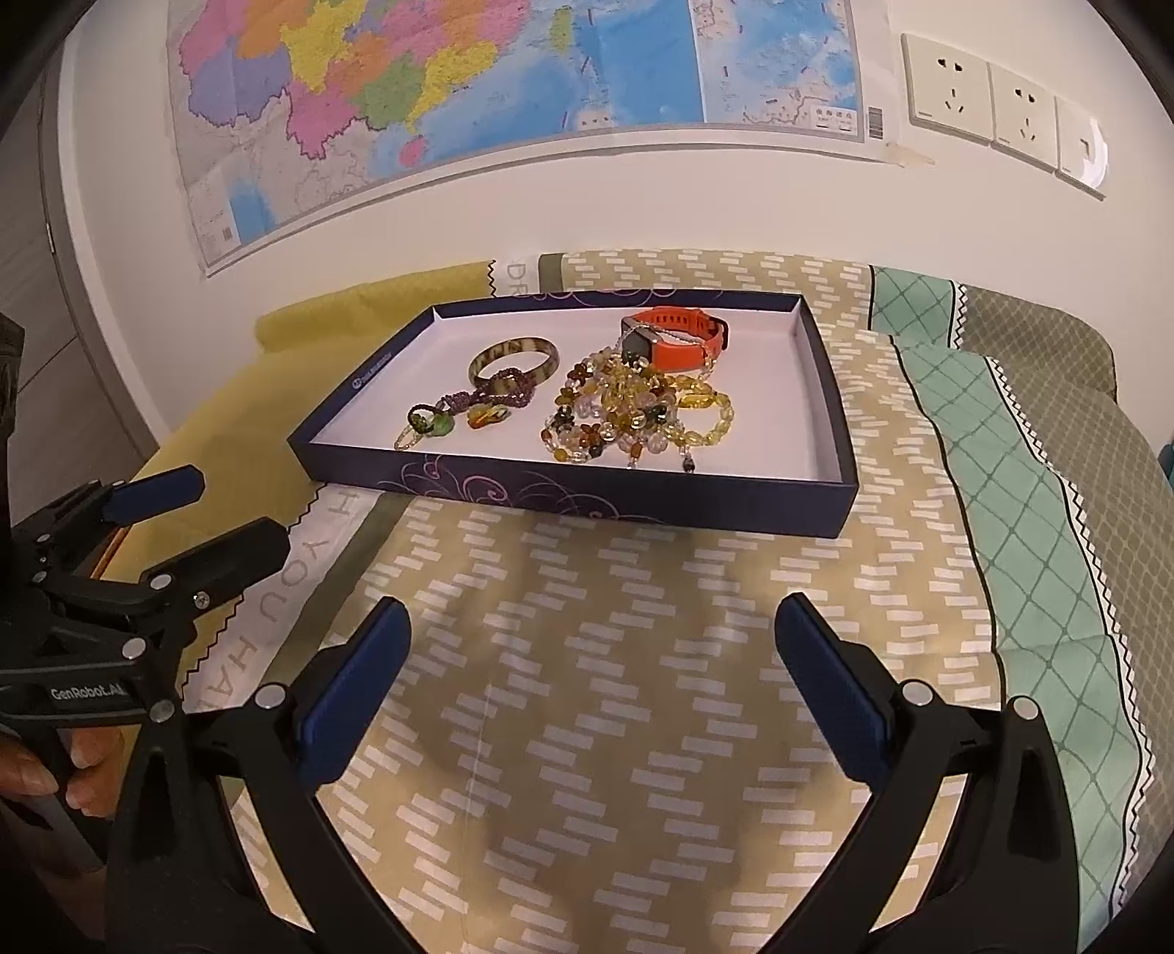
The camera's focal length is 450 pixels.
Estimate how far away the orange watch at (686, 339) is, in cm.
28.8
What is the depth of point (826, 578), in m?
0.154
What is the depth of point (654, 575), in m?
0.170
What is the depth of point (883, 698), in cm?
6.2
